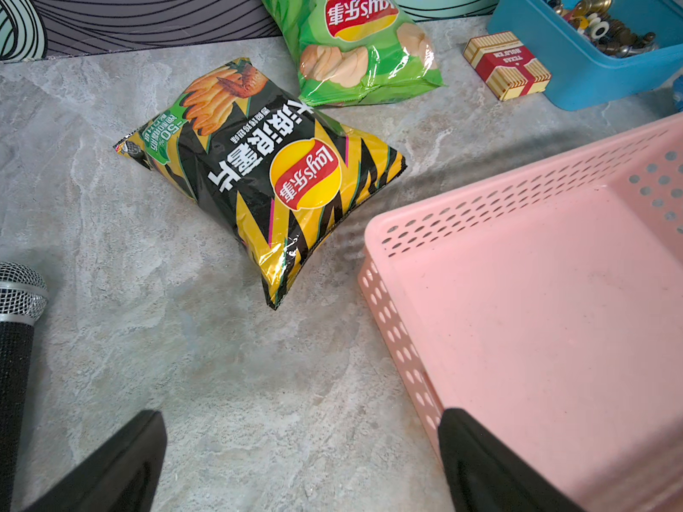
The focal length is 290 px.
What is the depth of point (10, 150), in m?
0.298
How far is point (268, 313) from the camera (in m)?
0.247
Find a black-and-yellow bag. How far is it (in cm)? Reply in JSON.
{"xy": [273, 167], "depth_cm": 22.5}
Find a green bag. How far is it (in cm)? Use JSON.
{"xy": [362, 52], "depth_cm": 28.8}
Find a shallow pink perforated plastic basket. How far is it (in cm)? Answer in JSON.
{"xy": [538, 281], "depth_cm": 26.7}
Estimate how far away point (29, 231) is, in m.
0.264
